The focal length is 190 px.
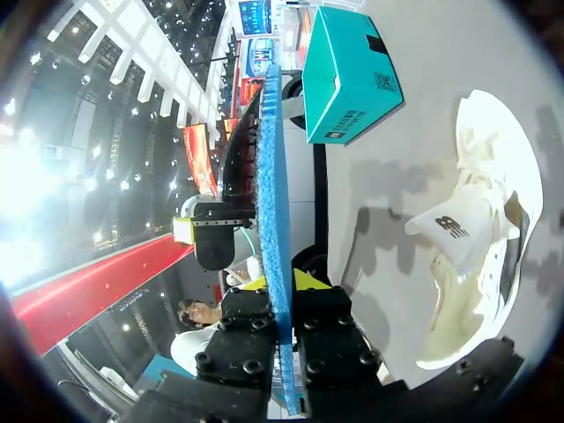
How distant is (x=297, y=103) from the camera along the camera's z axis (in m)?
0.698

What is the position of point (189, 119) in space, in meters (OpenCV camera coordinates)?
(-4.084, -3.508, 6.565)

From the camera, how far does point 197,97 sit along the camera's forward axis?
255.05 inches

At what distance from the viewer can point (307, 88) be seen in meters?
0.606

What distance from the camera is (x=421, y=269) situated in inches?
10.06

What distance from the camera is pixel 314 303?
80 millimetres

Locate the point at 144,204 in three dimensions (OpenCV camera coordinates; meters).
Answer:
(-4.589, 0.044, 4.831)

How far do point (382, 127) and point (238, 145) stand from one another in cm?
246.3

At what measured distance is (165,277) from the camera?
537.5cm

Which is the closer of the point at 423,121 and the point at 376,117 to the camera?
the point at 423,121

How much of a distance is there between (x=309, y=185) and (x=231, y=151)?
121.3cm

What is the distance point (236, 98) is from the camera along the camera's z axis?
6435 millimetres

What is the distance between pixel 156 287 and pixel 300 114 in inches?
272.00

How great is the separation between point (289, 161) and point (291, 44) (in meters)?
4.856

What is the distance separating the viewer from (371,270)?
0.455 metres

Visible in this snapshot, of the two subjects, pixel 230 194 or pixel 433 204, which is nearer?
pixel 433 204

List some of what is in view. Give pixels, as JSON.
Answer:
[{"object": "shoe", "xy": [477, 255]}]

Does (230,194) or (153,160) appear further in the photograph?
(153,160)
